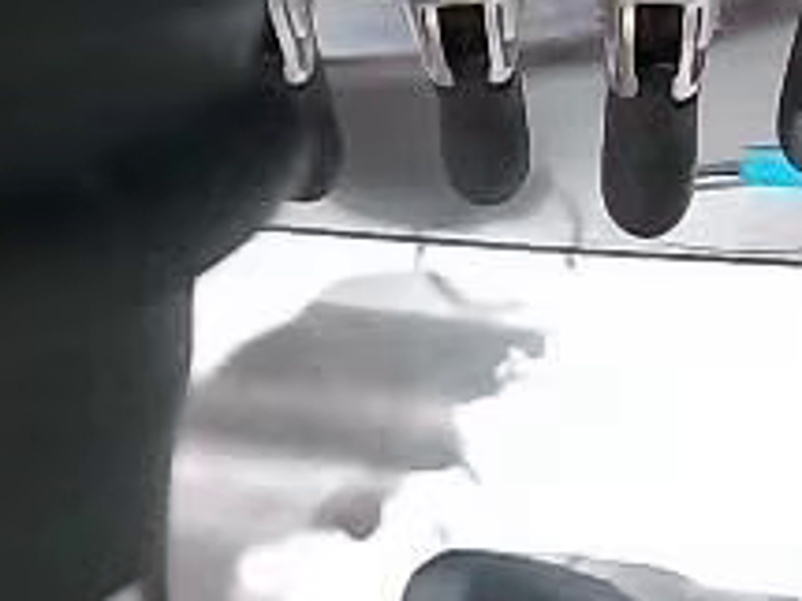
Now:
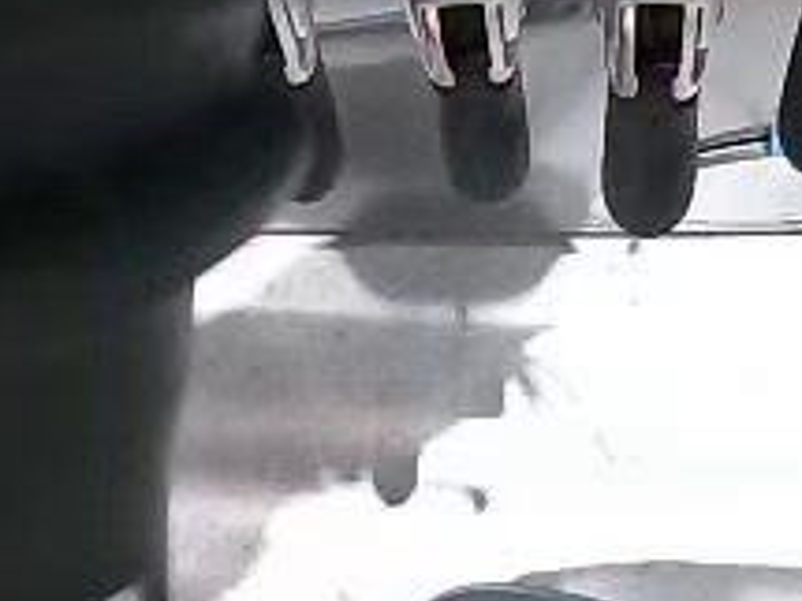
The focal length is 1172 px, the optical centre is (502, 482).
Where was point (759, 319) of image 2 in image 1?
[719, 335]
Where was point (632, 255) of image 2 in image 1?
[612, 273]
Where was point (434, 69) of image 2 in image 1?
on the gripper
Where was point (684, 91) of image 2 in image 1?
on the gripper
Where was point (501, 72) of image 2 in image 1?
on the gripper
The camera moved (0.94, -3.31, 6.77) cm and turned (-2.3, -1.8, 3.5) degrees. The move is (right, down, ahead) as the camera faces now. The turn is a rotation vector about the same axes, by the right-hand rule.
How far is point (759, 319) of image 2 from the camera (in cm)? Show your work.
Match in image 1: (719, 335)
Lens distortion: small
Corrected for the turn = (719, 335) rotated by (2.3, 1.8, -3.5) degrees = (748, 272)
Shift in y = 272 − 319 = -47 px
Pixels from centre = 272 − 482 = -210 px
Depth = (focal length × move down − pixels from centre × move ahead) / shift = (1172 × (-3.31) − (-210) × 6.77) / (-47) = (-3879.32 − (-1421.7)) / (-47) = -2457.62 / (-47) = 52.3 cm
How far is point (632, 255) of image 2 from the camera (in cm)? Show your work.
Match in image 1: (612, 273)
Lens distortion: small
Corrected for the turn = (612, 273) rotated by (2.3, 1.8, -3.5) degrees = (636, 216)
Shift in y = 216 − 255 = -39 px
Pixels from centre = 216 − 482 = -266 px
Depth = (focal length × move down − pixels from centre × move ahead) / shift = (1172 × (-3.31) − (-266) × 6.77) / (-39) = (-3879.32 − (-1800.82)) / (-39) = -2078.5 / (-39) = 53.3 cm
